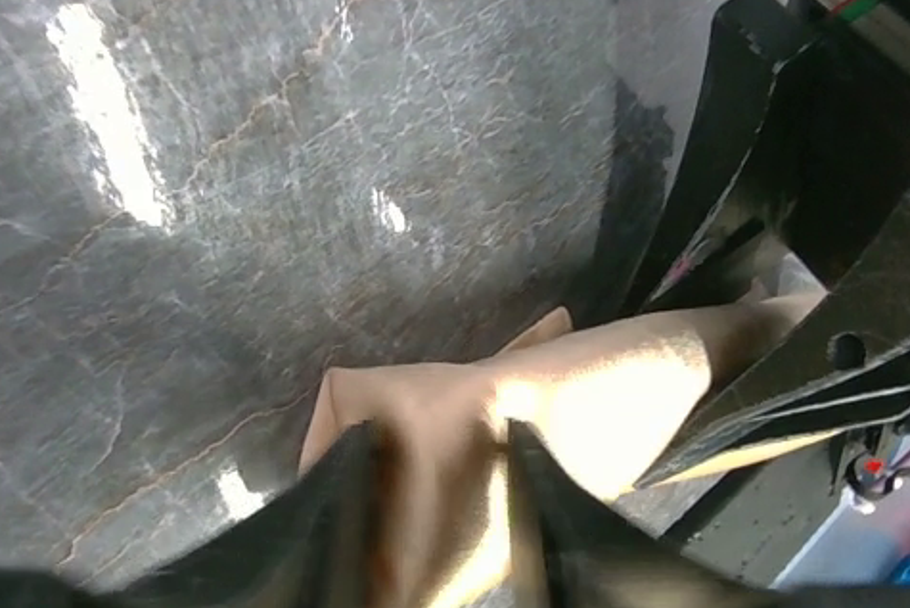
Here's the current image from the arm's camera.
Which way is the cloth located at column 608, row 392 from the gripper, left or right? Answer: Right, no doubt.
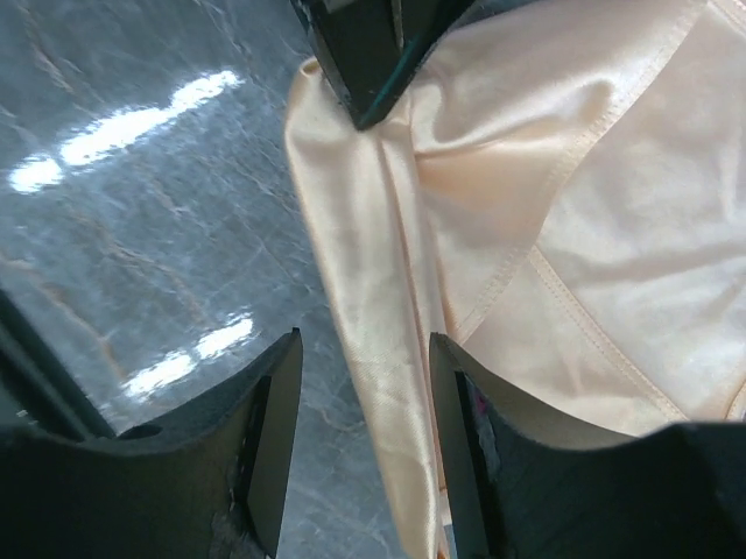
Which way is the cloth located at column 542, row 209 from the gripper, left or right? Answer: Right, no doubt.
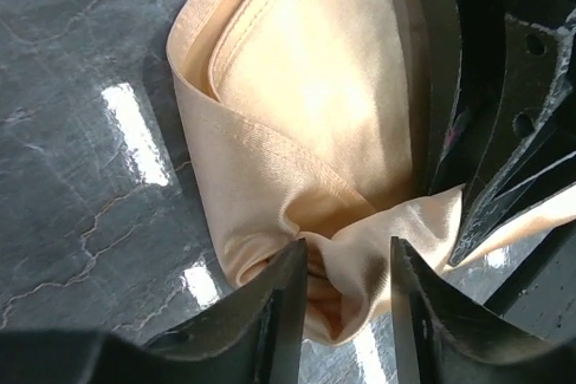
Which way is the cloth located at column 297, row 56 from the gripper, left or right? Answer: Left, no doubt.
